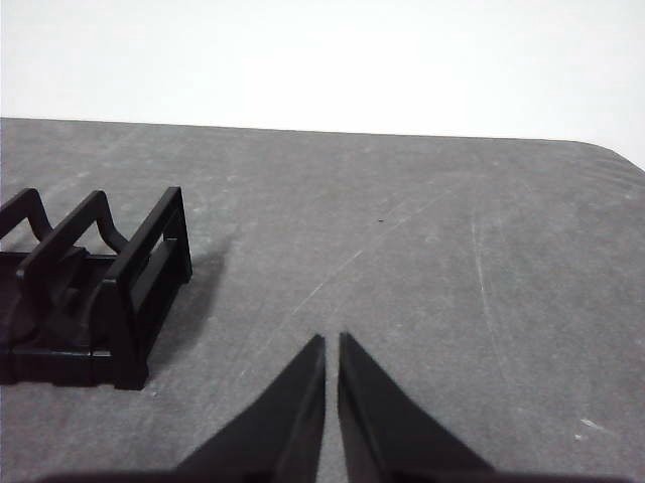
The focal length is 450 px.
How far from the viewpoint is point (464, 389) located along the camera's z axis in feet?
0.912

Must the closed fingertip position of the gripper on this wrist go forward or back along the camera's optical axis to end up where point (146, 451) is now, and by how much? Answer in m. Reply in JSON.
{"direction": "forward", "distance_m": 0.111}

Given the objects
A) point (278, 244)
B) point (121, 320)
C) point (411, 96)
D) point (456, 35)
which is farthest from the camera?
point (411, 96)

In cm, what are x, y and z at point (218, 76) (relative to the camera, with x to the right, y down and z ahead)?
(-16.5, -24.0, 66.8)

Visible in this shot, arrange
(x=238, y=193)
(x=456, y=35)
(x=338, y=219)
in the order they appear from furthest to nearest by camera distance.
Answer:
(x=456, y=35) → (x=238, y=193) → (x=338, y=219)

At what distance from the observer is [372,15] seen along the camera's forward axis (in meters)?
0.628

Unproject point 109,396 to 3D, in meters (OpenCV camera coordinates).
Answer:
(-0.127, 0.090, 0.262)

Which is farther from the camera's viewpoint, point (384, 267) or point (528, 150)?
point (528, 150)

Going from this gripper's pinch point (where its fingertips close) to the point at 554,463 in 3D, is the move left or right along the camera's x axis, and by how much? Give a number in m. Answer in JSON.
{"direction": "right", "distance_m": 0.116}

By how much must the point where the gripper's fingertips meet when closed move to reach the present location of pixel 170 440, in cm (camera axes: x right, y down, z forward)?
(-8.5, 7.6, 11.7)

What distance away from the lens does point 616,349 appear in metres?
0.315

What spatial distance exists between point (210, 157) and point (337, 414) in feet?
1.405

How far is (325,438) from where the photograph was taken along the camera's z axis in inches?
9.64

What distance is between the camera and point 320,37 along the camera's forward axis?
0.642m

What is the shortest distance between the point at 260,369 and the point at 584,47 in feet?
2.130

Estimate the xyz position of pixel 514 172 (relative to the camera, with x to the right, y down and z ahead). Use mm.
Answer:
(242, -89, 601)

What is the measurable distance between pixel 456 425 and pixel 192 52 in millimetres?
605

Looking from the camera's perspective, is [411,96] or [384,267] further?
[411,96]

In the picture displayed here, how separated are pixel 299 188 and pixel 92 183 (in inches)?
9.06

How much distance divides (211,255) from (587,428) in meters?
0.300

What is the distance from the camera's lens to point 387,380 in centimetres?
9.3

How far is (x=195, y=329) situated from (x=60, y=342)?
8.1cm

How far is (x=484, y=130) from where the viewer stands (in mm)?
709

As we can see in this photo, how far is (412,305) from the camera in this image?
0.347 metres

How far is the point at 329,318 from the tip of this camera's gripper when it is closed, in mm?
209

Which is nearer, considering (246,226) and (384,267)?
(384,267)

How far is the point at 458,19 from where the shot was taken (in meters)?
0.631
